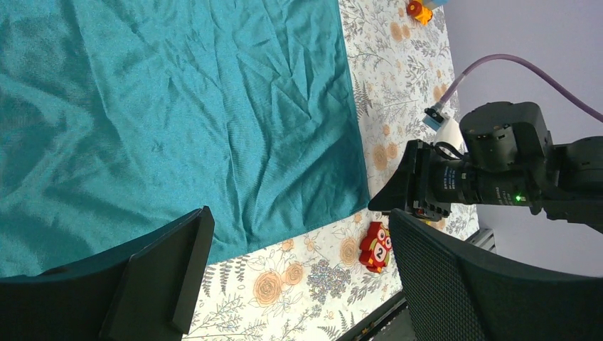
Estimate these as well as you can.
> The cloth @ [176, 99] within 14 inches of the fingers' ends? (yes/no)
Yes
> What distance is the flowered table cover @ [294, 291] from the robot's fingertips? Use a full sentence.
From the end effector fingertips to the flowered table cover it is 10.5 inches.
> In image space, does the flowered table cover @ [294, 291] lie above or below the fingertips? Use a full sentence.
The flowered table cover @ [294, 291] appears below the fingertips in the photo.
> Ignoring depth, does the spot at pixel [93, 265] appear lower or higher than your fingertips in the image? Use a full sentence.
In the image, the spot at pixel [93, 265] appears lower than the fingertips.
